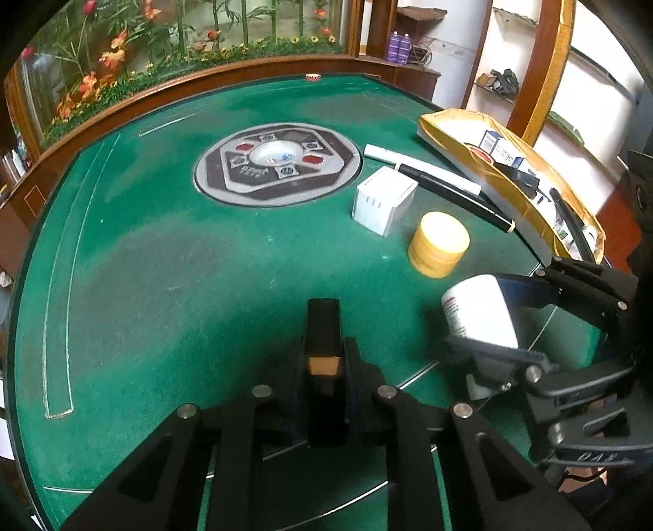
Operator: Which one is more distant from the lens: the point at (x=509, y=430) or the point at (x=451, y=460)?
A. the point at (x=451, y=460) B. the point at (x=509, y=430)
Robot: B. the point at (x=509, y=430)
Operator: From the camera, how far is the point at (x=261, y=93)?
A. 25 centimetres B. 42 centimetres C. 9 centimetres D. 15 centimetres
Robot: B. 42 centimetres
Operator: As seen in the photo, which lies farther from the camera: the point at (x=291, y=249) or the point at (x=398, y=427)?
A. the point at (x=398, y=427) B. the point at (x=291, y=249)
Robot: B. the point at (x=291, y=249)
